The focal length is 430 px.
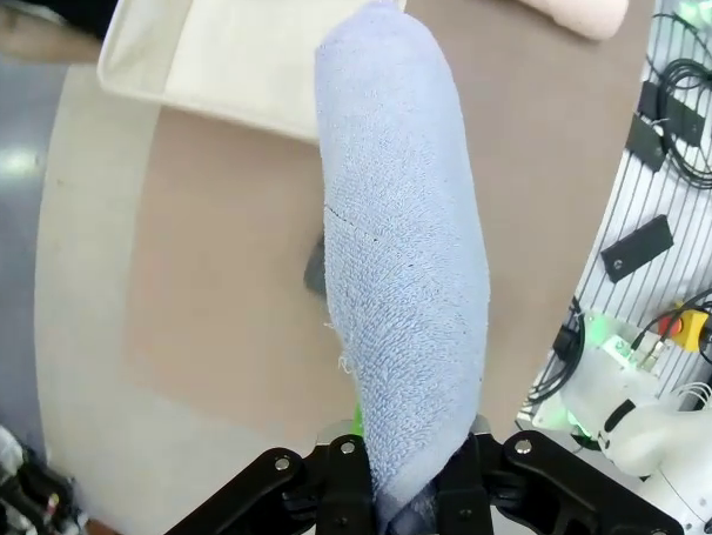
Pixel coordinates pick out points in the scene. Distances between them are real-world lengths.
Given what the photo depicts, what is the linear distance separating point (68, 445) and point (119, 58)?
221.5 centimetres

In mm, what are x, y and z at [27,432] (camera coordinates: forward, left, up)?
(1797, 1899, -939)

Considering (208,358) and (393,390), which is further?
(208,358)

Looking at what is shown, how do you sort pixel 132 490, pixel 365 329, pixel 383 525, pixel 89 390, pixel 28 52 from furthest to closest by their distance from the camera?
pixel 132 490
pixel 89 390
pixel 28 52
pixel 365 329
pixel 383 525

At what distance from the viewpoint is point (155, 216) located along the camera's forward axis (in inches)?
21.03

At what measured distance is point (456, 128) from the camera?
147 millimetres

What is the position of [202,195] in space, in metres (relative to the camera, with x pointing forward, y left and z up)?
(0.523, 0.199, 0.093)

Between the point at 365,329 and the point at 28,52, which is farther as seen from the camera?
the point at 28,52

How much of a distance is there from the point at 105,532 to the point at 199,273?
244.5 cm

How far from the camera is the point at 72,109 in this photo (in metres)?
1.38

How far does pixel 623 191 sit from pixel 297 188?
0.54 metres

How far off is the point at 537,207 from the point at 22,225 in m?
2.02

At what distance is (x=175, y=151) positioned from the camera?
511 mm

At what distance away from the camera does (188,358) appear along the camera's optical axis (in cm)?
58.0

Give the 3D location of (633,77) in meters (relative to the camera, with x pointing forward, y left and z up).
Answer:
(0.439, -0.368, 0.254)

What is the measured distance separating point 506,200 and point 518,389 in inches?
10.38

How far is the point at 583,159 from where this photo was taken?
474 millimetres

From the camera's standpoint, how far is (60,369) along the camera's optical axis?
165.0 centimetres

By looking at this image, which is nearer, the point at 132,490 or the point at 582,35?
the point at 582,35

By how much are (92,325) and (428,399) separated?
1.87 metres

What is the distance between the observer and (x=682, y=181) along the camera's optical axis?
1.951ft

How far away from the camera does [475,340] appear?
0.384 ft

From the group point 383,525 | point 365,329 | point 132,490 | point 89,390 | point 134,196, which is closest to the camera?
point 383,525
